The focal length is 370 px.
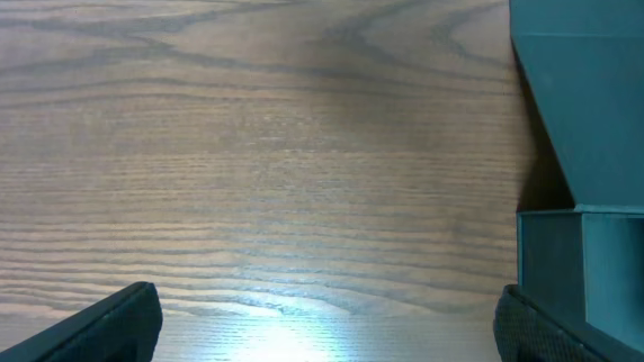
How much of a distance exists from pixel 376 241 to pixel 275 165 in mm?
113

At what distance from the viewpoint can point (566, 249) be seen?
25.5 centimetres

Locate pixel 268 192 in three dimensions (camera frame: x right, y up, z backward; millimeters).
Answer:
(-48, -11, -330)

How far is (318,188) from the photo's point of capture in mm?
329

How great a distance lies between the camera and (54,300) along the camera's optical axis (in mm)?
326

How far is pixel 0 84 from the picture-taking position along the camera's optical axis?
1.142 ft

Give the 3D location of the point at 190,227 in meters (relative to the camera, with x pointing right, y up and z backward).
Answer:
(-0.118, -0.042, -0.329)

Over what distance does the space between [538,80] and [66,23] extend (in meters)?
0.441

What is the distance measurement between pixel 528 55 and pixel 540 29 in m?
0.041

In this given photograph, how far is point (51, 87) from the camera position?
0.346 meters

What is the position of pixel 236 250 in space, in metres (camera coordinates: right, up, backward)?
(-0.075, -0.061, -0.326)

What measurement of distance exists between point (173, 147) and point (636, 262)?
0.423 meters

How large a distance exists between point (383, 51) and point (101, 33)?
0.272 meters

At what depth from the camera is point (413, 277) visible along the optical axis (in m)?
0.319

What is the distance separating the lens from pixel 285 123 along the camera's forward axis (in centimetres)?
33.6

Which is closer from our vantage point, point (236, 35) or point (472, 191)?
point (472, 191)

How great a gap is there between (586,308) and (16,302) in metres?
0.455

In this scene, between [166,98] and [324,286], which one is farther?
[166,98]

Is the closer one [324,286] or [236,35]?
[324,286]

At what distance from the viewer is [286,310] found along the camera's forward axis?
32.0 centimetres

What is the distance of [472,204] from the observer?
324 millimetres
